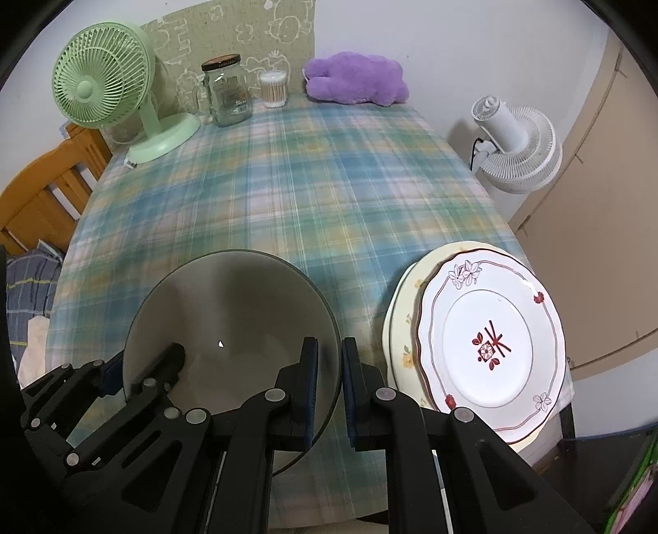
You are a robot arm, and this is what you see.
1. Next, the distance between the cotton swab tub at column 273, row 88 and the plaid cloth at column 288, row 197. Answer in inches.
11.7 inches.
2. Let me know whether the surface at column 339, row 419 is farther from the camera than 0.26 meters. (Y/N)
N.
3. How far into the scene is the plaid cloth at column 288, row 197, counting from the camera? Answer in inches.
11.7 inches.
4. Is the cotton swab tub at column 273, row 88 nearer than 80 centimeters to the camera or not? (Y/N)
Y.
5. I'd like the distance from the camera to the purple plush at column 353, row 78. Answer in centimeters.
38.7 centimeters.
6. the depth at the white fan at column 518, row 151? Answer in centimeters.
45.3 centimeters.
